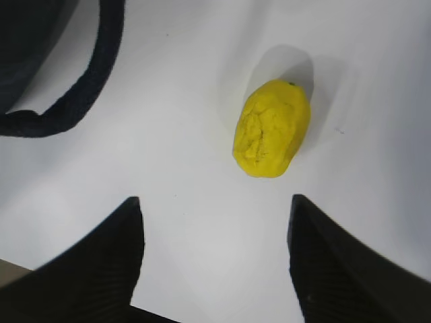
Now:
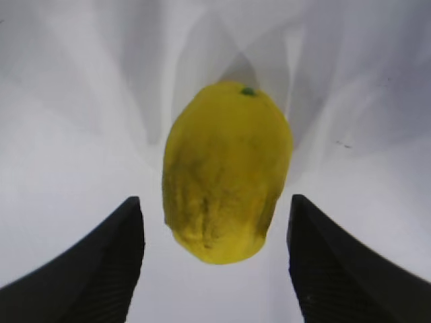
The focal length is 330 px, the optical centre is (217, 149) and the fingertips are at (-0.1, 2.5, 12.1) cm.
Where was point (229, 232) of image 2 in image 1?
[272, 151]
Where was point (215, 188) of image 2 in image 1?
[270, 125]
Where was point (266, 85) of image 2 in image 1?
[301, 85]
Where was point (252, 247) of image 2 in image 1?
[281, 165]
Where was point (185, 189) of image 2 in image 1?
[252, 126]
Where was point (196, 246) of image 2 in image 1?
[250, 161]
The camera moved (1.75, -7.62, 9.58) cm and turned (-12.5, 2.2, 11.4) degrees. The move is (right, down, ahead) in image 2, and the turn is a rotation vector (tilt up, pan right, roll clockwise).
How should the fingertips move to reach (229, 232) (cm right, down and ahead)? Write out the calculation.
Same point in image 1: (272, 151)
Lens distortion: small
With the camera's turn undone = (272, 151) rotated by (12.5, -2.2, -11.4) degrees = (252, 69)
Disparity in y = 69 - 232 = -163 px
Pixels from centre = 69 - 149 = -80 px
Depth = (focal length × move down - pixels from centre × move ahead) / disparity = (330 × (-7.62) - (-80) × 9.58) / (-163) = (-2514.6 - (-766.4)) / (-163) = -1748.2 / (-163) = 10.7 cm
Right of the camera = (x - centre x) × depth / focal length = (229 - 217) × 10.7 / 330 = 0.4 cm
Down from the camera = (y - centre y) × depth / focal length = (232 - 149) × 10.7 / 330 = 2.7 cm
From the fingertips = (right, down, depth) - fingertips = (0.4, 2.7, 10.7) - (-0.1, 2.5, 12.1) = (0.5, 0.2, -1.4) cm
Is that point where the fingertips would close? yes
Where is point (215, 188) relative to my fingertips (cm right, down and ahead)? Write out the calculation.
Same point in image 1: (270, 125)
Lens distortion: small
With the camera's turn undone = (270, 125) rotated by (12.5, -2.2, -11.4) degrees = (246, 42)
Disparity in y = 42 - 188 = -146 px
Pixels from centre = 42 - 149 = -107 px
Depth = (focal length × move down - pixels from centre × move ahead) / disparity = (330 × (-7.62) - (-107) × 9.58) / (-146) = (-2514.6 - (-1025.06)) / (-146) = -1489.54 / (-146) = 10.2 cm
Right of the camera = (x - centre x) × depth / focal length = (215 - 217) × 10.2 / 330 = -0.1 cm
Down from the camera = (y - centre y) × depth / focal length = (188 - 149) × 10.2 / 330 = 1.2 cm
From the fingertips = (right, down, depth) - fingertips = (-0.1, 1.2, 10.2) - (-0.1, 2.5, 12.1) = (0.0, -1.3, -1.9) cm
Is that point where the fingertips would close? no
